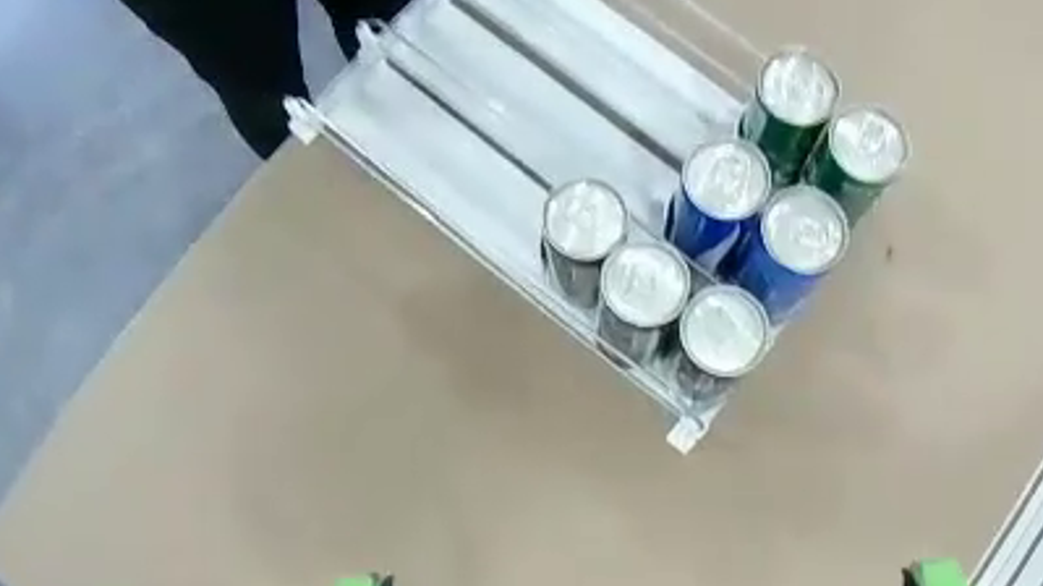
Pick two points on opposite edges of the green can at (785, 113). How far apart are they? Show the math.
Real size ≈ 4.6 cm
Edge pixels: (754, 98), (822, 132)
Size in the image = sqrt((822 - 754)^2 + (132 - 98)^2) = 76 px
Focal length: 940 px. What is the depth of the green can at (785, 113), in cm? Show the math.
Depth = focal length * real size / size in the image = 940 * 4.6 / 76 = 56.9 cm
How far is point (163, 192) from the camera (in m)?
1.555
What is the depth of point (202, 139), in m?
1.587
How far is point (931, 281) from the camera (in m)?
0.685
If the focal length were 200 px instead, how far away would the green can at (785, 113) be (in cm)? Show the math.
Depth = focal length * real size / size in the image = 200 * 4.6 / 76 = 12.1 cm
